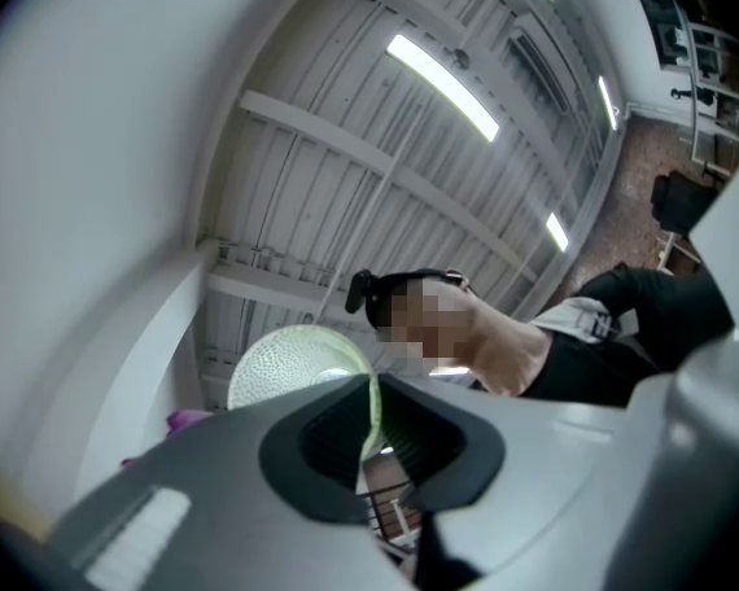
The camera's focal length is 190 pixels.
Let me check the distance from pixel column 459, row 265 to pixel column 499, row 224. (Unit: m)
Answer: 0.89 m.
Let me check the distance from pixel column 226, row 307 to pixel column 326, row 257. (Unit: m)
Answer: 1.42 m.
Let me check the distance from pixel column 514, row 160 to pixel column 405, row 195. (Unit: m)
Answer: 1.77 m.
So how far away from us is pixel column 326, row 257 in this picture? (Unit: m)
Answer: 2.11 m.
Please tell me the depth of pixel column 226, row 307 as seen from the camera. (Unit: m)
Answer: 2.09 m.
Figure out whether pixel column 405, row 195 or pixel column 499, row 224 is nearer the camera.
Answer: Pixel column 405, row 195.
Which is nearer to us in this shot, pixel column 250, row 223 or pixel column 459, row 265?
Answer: Pixel column 250, row 223.
